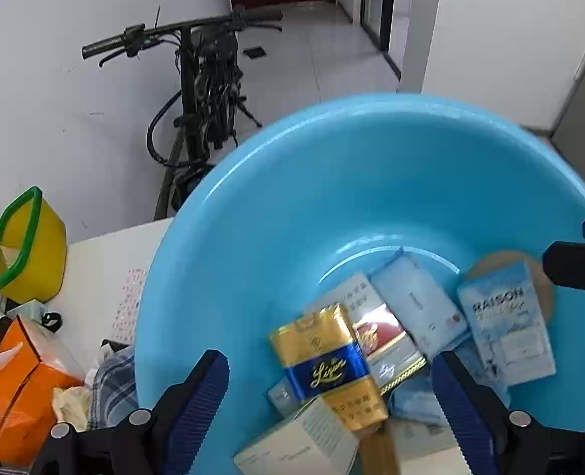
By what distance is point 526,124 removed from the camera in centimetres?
138.9

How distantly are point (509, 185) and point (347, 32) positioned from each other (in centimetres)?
287.3

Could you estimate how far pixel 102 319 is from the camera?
0.299 m

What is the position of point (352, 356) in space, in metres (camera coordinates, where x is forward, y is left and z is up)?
(0.187, -0.038, -0.076)

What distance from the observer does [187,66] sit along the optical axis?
65.5 cm

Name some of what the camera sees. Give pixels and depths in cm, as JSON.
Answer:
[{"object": "blue basin", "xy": [280, 213], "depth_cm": 19.3}]

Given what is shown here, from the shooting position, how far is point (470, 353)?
190 millimetres

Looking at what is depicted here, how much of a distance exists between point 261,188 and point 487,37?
4.890 feet

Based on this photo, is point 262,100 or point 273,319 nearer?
point 273,319

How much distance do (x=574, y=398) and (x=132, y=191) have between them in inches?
51.83

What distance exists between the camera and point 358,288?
0.226 meters

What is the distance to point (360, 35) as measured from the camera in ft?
7.580

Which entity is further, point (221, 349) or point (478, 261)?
point (478, 261)

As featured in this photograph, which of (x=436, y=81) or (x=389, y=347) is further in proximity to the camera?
(x=436, y=81)

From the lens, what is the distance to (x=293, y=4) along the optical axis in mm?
3096

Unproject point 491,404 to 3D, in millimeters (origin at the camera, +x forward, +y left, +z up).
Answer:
(66, -56, -47)

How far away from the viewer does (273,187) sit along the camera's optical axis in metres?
0.180

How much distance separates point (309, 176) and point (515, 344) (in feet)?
0.603
